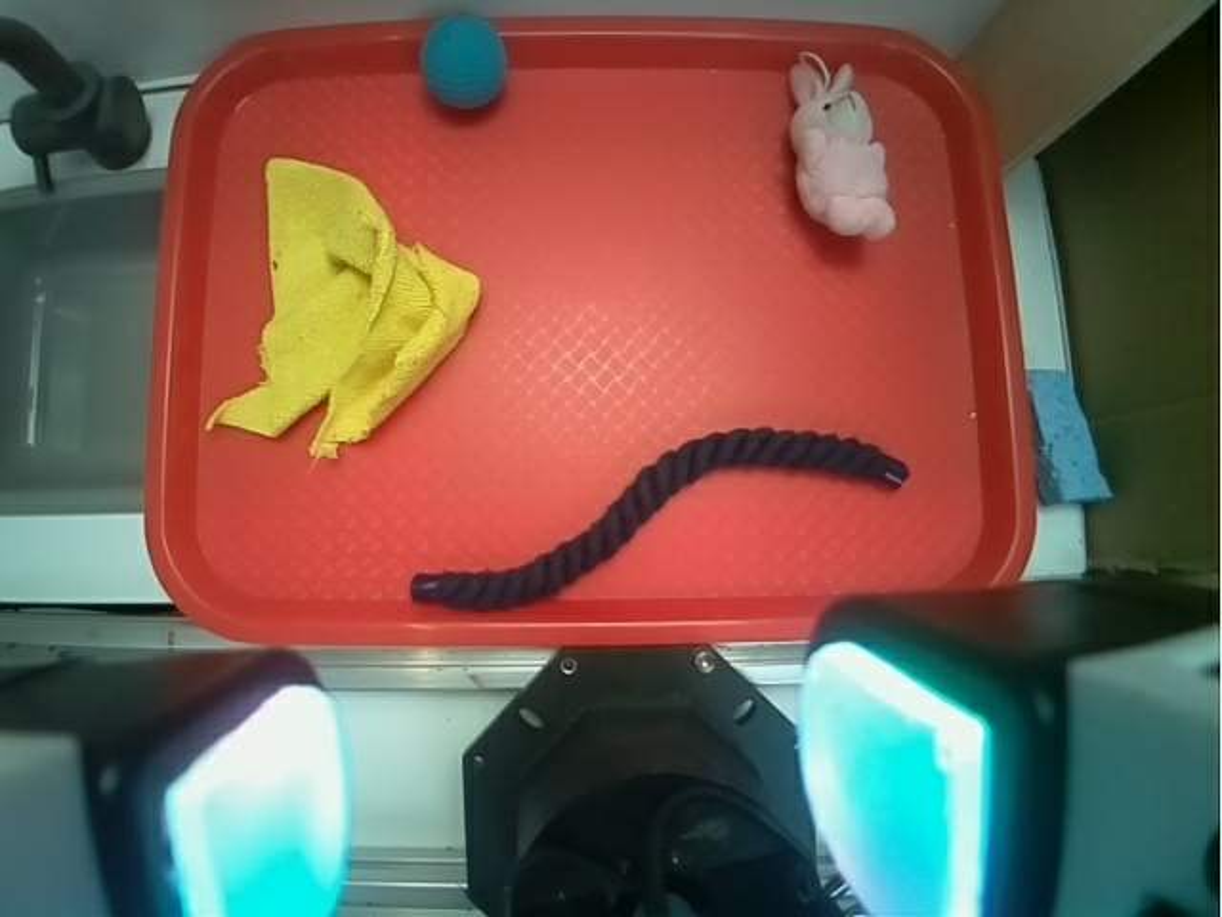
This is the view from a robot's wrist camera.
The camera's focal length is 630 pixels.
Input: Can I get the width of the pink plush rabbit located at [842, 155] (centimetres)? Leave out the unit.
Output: 3.7
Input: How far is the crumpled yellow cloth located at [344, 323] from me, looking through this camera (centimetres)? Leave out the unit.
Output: 28.1
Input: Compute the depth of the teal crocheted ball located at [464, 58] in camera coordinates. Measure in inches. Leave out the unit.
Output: 10.9
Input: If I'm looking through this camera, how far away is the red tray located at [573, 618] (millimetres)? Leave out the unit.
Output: 272
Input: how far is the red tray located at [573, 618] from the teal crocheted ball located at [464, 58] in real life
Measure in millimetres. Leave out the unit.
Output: 255
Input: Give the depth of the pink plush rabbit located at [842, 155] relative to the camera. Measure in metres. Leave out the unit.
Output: 0.272
